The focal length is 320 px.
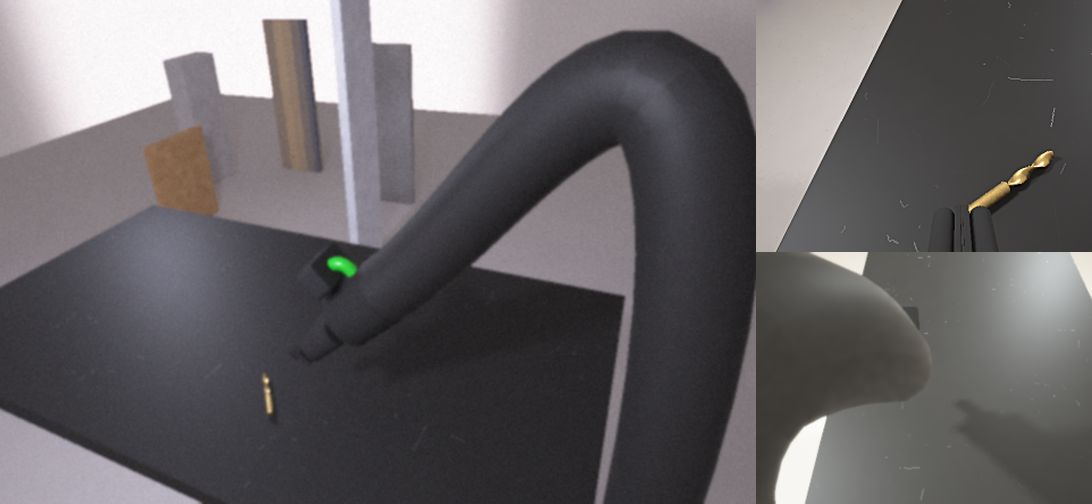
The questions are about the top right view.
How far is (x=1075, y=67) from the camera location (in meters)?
0.278

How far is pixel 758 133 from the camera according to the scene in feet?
5.290

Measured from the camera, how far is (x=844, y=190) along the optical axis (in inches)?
10.02

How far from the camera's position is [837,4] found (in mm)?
2229

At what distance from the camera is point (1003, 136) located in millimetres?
252

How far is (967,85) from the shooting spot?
29.1cm

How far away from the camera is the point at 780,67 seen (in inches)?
74.44

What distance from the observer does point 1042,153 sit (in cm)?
22.9
